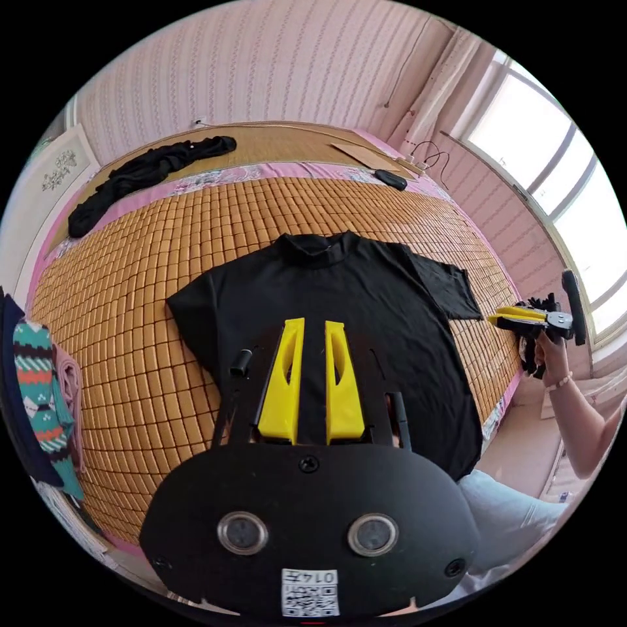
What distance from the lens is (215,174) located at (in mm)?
423

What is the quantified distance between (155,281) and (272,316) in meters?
0.24

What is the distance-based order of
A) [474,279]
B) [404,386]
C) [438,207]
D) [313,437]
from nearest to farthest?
[313,437] < [404,386] < [474,279] < [438,207]

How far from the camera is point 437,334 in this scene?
0.34 meters

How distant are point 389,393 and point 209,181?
0.66 m

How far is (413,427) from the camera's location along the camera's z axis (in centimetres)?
25.8

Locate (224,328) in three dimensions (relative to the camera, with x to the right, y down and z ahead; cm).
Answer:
(-13.7, 1.3, 25.5)

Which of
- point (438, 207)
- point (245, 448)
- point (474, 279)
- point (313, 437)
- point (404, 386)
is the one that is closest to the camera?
point (245, 448)

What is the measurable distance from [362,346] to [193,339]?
0.25 meters

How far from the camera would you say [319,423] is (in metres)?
0.23

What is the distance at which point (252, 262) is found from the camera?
305mm

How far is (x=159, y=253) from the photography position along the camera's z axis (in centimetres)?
27.8

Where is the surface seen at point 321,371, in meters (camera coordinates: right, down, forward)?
(0.008, 0.078, 0.268)

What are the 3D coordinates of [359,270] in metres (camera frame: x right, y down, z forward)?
(0.089, -0.100, 0.359)

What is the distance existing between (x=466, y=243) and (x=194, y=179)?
1.04 meters

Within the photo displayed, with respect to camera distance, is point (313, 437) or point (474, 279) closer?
point (313, 437)

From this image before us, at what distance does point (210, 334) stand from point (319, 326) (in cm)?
16.7

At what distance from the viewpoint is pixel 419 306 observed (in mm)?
358

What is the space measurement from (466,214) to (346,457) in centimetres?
126.3

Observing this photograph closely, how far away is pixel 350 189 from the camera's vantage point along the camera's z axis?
1.640 feet

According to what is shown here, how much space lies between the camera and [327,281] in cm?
33.4

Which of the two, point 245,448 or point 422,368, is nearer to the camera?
point 245,448

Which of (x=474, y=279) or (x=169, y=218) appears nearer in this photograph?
(x=169, y=218)
